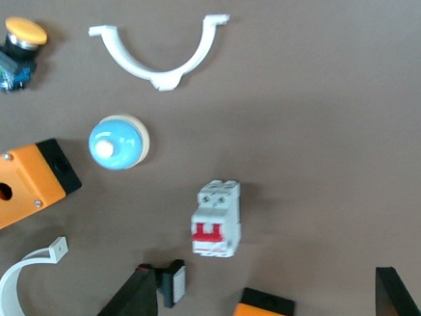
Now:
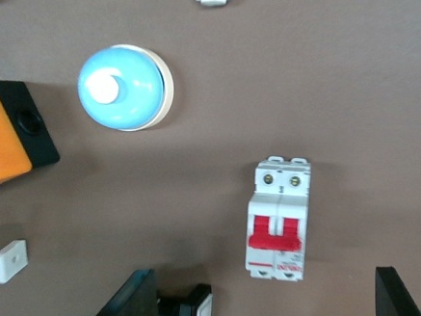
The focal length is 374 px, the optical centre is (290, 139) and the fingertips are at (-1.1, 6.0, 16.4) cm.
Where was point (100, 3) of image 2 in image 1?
[98, 87]
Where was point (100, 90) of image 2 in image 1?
[102, 150]
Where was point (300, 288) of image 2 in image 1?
[238, 260]
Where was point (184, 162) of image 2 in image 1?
[160, 185]
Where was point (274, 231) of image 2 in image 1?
[207, 231]
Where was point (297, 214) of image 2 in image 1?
[220, 221]
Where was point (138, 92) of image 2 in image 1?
[126, 148]
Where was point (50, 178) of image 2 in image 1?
[77, 197]
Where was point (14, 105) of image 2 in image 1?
[51, 156]
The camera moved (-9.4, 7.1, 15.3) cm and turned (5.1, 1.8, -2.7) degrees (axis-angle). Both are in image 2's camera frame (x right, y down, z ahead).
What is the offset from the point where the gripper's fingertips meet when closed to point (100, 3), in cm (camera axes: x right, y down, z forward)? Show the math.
Match in image 1: (98, 87)
Lens distortion: small
With the camera's turn undone = (98, 87) rotated by (-5.1, -1.8, 2.7) degrees = (87, 111)
Parallax in y = 111 - 3 = 108 px
Pixels from centre = 111 - 139 = -28 px
Depth = (focal length × move down - pixels from centre × move ahead) / parallax = (374 × 7.1 - (-28) × 15.3) / 108 = (2655.4 - (-428.4)) / 108 = 3083.8 / 108 = 28.6 cm
Right of the camera ≈ -14.7 cm
Down from the camera ≈ -10.5 cm
From the fingertips = (right, down, depth) - fingertips = (-14.7, -10.5, 28.6) - (-1.1, 6.0, 16.4) = (-13.6, -16.5, 12.2) cm
If I closed now, would that point be between the fingertips? no
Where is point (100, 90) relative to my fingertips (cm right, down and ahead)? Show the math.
Match in image 1: (102, 150)
Lens distortion: small
With the camera's turn undone = (102, 150) rotated by (-5.1, -1.8, 2.7) degrees = (85, 175)
Parallax in y = 175 - 90 = 85 px
Pixels from centre = 175 - 139 = 36 px
Depth = (focal length × move down - pixels from centre × move ahead) / parallax = (374 × 7.1 - 36 × 15.3) / 85 = (2655.4 - 550.8) / 85 = 2104.6 / 85 = 24.8 cm
Right of the camera = (x - centre x) × depth / focal length = (100 - 290) × 24.8 / 374 = -12.6 cm
Down from the camera = (y - centre y) × depth / focal length = (90 - 139) × 24.8 / 374 = -3.2 cm
From the fingertips = (right, down, depth) - fingertips = (-12.6, -3.2, 24.8) - (-1.1, 6.0, 16.4) = (-11.5, -9.2, 8.4) cm
If I closed now, would that point be between the fingertips? no
